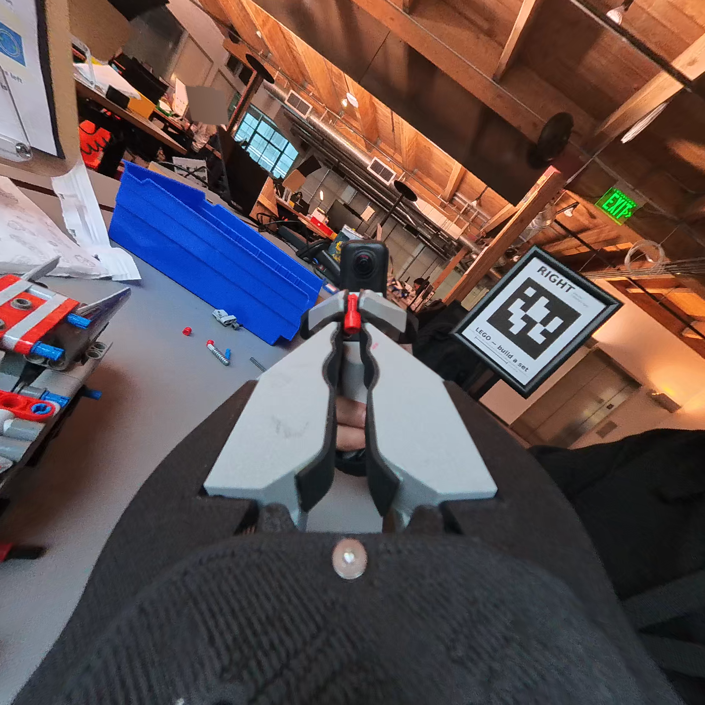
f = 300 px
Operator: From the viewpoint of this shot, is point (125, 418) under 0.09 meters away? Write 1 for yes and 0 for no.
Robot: 0
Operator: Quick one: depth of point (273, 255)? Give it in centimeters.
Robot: approx. 59.5 centimeters
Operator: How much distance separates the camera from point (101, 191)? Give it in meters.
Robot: approx. 0.520 meters
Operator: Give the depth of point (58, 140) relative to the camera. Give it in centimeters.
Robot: approx. 31.2 centimeters
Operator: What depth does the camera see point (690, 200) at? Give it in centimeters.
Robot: approx. 305.8 centimeters
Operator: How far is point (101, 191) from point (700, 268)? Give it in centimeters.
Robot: approx. 483.7 centimeters
